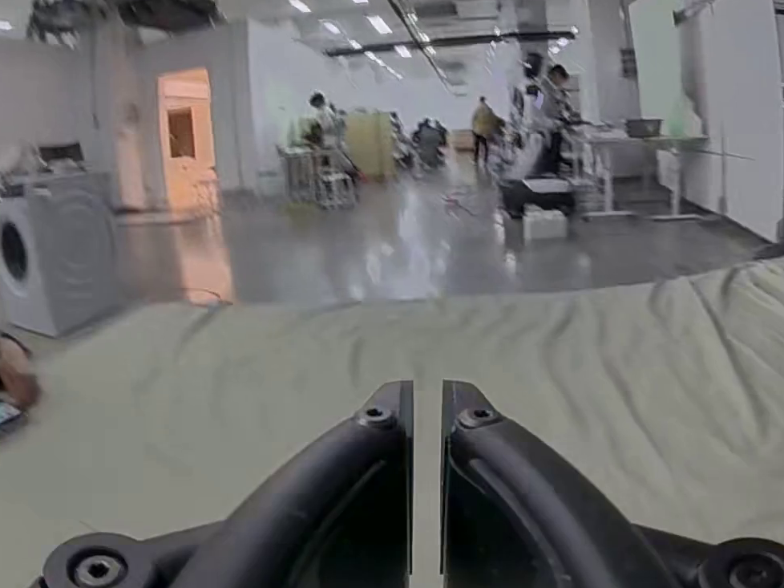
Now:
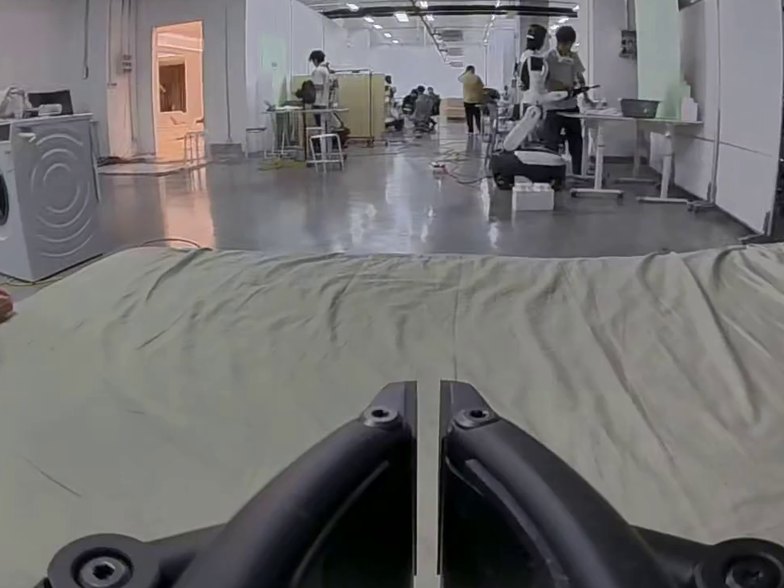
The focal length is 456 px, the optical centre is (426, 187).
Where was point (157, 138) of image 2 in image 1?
[169, 187]
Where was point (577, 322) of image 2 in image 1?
[589, 356]
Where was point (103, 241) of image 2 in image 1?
[123, 294]
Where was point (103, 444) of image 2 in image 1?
[142, 497]
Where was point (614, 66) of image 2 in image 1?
[616, 87]
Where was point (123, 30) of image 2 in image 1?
[129, 80]
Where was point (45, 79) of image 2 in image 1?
[55, 132]
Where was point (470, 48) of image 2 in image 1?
[473, 78]
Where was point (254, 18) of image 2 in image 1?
[258, 61]
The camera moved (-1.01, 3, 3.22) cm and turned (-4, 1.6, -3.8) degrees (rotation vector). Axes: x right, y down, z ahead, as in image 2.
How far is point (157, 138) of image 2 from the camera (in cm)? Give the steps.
Same point in image 1: (169, 187)
Lens distortion: too large to triangulate
Estimated depth: about 655.8 cm
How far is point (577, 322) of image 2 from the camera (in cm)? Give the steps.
Same point in image 1: (589, 356)
Lens distortion: too large to triangulate
Estimated depth: about 69.6 cm
